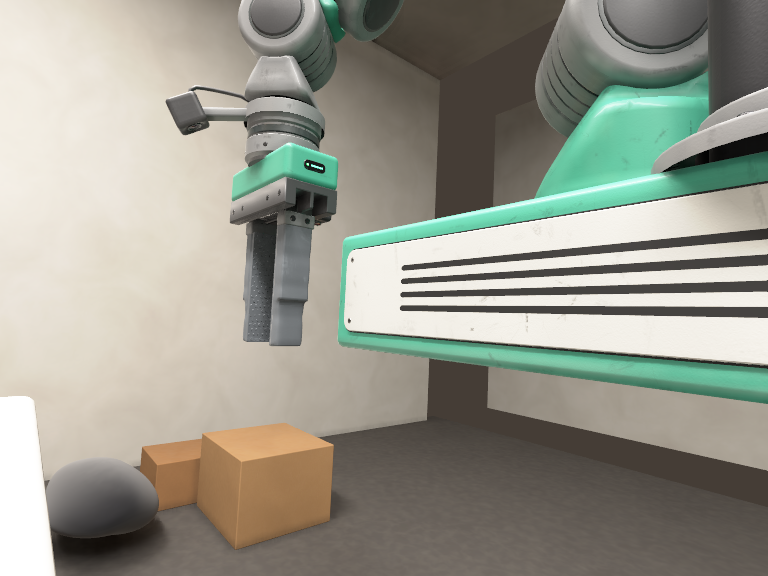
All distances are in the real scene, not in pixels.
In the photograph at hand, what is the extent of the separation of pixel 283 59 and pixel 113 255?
2.675 metres

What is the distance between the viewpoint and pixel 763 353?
0.130 metres

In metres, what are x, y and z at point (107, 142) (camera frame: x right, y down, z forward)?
(-1.637, -0.862, 2.549)

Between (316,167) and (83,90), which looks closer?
(316,167)

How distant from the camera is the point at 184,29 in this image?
284.7 cm

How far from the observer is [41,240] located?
2.339 m

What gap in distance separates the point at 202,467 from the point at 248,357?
3.452 feet

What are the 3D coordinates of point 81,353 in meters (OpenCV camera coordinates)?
(-1.714, 0.371, 2.440)

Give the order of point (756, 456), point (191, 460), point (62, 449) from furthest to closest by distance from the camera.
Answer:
point (756, 456), point (62, 449), point (191, 460)

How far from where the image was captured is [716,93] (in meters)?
0.158

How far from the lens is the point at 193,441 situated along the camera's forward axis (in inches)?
95.05

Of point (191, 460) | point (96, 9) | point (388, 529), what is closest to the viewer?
point (388, 529)

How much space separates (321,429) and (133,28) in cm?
302.3

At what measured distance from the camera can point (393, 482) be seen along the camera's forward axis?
2532 mm

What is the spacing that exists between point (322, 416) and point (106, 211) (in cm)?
207.6

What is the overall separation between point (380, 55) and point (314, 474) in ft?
11.773

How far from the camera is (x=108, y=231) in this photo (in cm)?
254.0

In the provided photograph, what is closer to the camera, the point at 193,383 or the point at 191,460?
the point at 191,460

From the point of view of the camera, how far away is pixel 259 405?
3107 millimetres

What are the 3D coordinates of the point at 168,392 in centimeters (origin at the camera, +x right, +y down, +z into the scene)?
(-136.3, 66.1, 272.4)

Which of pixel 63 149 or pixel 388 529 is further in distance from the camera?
pixel 63 149

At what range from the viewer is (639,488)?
8.608 feet

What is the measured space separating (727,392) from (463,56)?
452.8 centimetres
